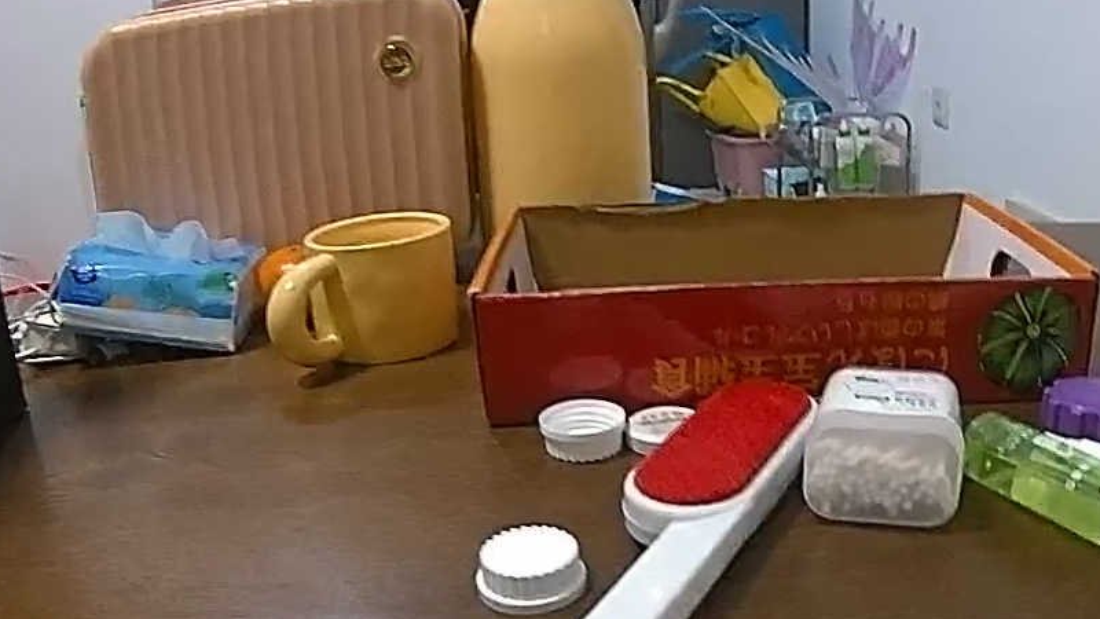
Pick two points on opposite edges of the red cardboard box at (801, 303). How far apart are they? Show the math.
True span ≈ 32.3 cm
Endpoints: (475, 318), (1098, 290)
Span in the image = √((1098 - 475)² + (318 - 290)²) = 624 px
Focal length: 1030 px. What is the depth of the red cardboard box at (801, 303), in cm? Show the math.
Distance = focal length · true span / span in the image = 1030 · 32.3 / 624 = 53.3 cm
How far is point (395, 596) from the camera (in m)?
0.380
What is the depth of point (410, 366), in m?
0.610
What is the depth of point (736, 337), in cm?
51.0
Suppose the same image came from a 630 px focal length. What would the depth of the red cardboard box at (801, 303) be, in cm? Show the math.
Distance = focal length · true span / span in the image = 630 · 32.3 / 624 = 32.6 cm
